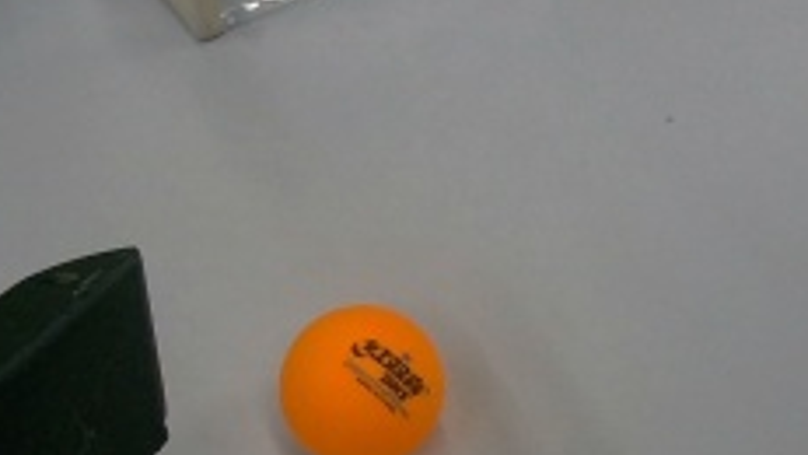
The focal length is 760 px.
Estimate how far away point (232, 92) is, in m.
0.281
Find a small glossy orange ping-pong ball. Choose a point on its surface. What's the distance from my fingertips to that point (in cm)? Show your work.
Where the fingertips would meet: pixel (524, 334), depth ~ 11.2 cm
Small glossy orange ping-pong ball: pixel (365, 369), depth ~ 17.0 cm
Forward = object depth - fingertip depth = 17.0 - 11.2 = 5.8 cm
Right of the fingertips ~ -3.1 cm
Down from the fingertips ~ 1.1 cm
Total distance = sqrt(forward**2 + right**2 + down**2) = sqrt(5.8**2 + (-3.1)**2 + 1.1**2) = 6.7 cm
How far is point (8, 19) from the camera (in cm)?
31.4
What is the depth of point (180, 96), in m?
0.281
